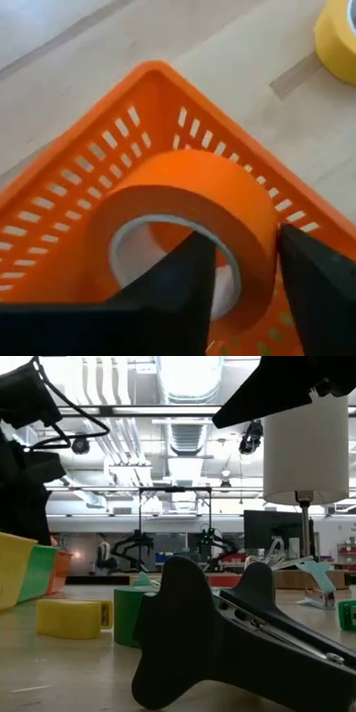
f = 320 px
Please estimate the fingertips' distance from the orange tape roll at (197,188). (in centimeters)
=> 3.2
